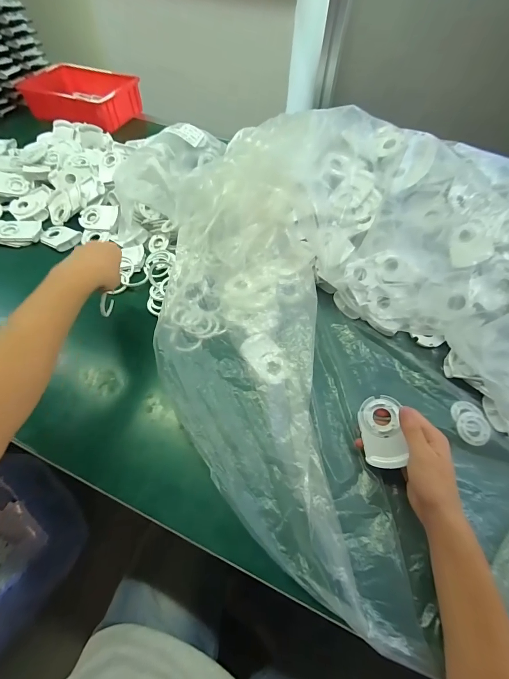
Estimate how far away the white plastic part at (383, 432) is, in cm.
40.1
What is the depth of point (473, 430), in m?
0.434
